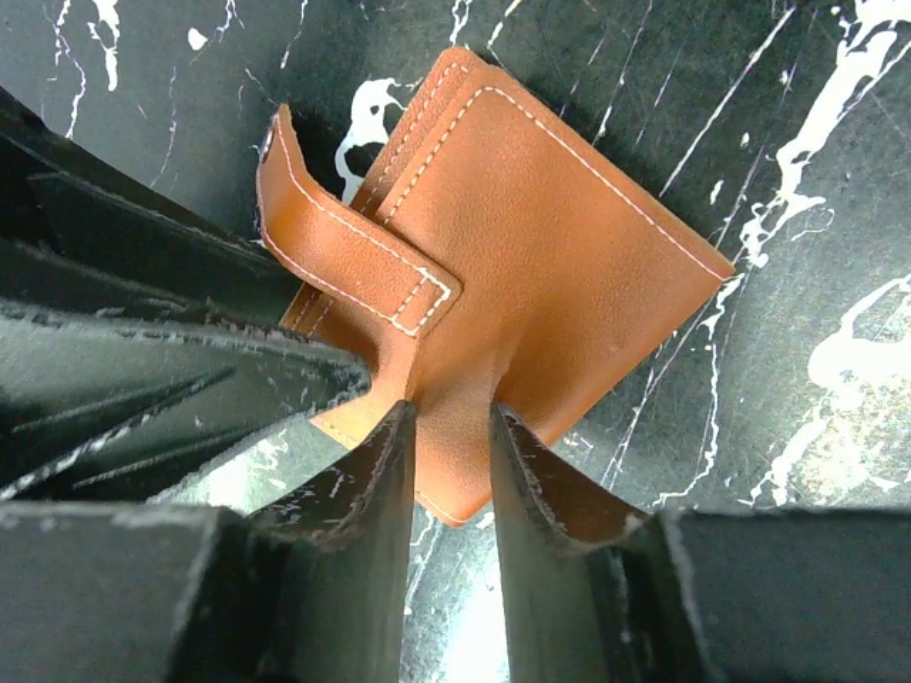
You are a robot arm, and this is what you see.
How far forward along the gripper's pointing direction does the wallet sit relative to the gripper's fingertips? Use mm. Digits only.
15
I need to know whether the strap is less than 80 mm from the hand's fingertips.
yes
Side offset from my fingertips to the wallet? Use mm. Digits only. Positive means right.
10
